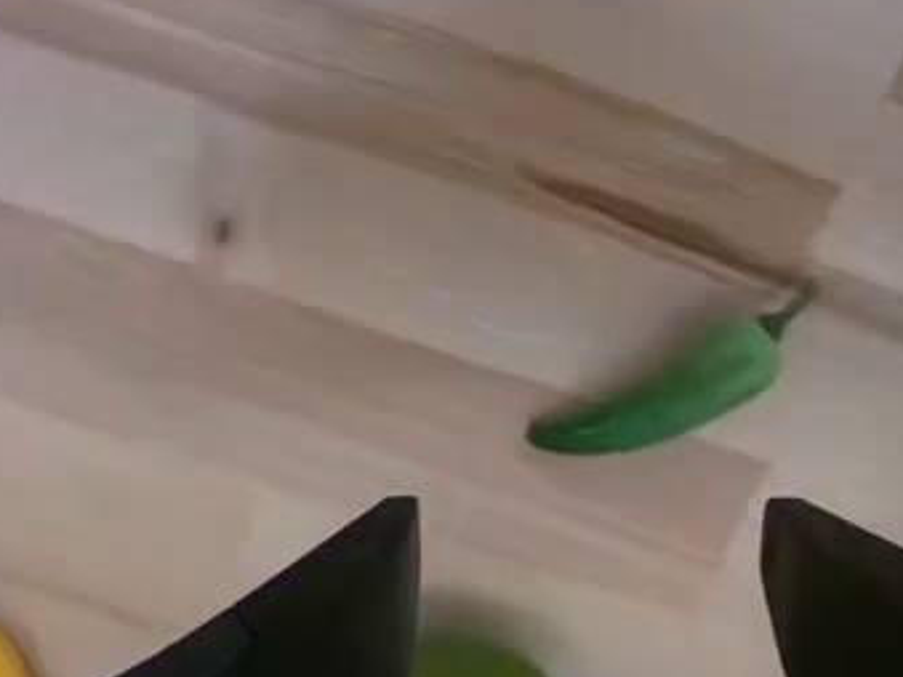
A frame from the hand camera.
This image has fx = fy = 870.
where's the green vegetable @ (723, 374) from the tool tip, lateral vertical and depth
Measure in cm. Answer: right 2.6 cm, then up 0.1 cm, then forward 6.1 cm
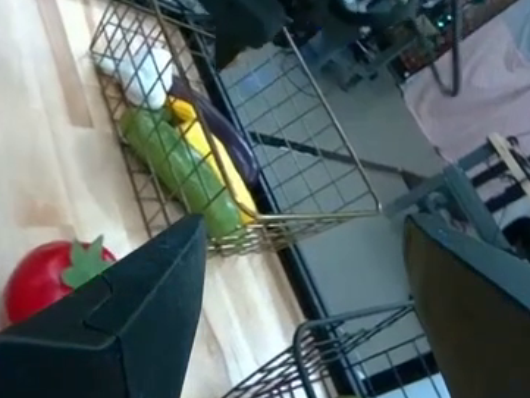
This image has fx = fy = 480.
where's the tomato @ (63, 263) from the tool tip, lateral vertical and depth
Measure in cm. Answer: left 12.5 cm, then down 9.2 cm, then forward 13.1 cm
